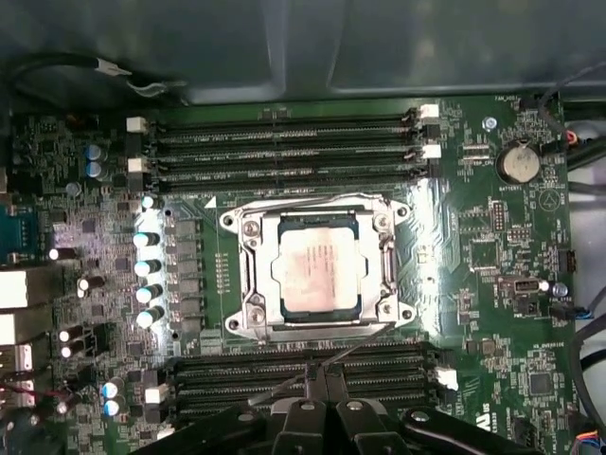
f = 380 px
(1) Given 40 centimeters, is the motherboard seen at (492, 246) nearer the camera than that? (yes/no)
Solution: Yes
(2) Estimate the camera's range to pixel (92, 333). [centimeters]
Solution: 19.1 centimeters
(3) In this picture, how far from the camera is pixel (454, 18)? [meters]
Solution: 0.135 meters
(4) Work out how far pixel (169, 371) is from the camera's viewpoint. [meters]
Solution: 0.190 meters
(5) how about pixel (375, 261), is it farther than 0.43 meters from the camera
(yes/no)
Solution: No
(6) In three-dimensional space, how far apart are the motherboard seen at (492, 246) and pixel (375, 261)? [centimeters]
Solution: 6.9 centimeters
